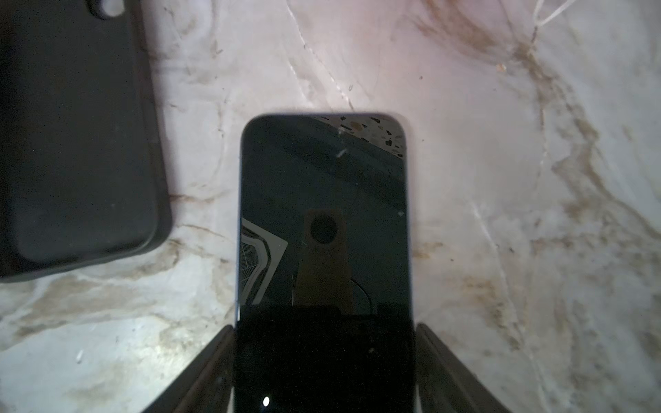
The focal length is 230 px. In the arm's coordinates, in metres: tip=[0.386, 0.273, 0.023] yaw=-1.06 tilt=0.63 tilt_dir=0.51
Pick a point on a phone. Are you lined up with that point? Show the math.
Phone: pixel (324, 321)
Going straight down, the gripper lands at: (324, 337)
Offset right in the image ≈ 0.000 m
Offset up in the image ≈ 0.007 m
Image right, in the arm's axes = (cos(yaw), sin(yaw)) = (cos(-1.06), sin(-1.06)) = (0.489, -0.872)
Image up, in the arm's axes = (-sin(yaw), cos(yaw)) = (0.872, 0.489)
Move = offset right * image right + offset up * image up = 0.000 * (0.489, -0.872) + 0.007 * (0.872, 0.489) = (0.006, 0.003) m
Goal = tip + move = (0.386, 0.273) + (0.006, 0.003) = (0.392, 0.276) m
Distance to move = sqrt(0.006^2 + 0.003^2) = 0.007 m
Lined up (within 0.02 m)? 0.007 < 0.02, so yes
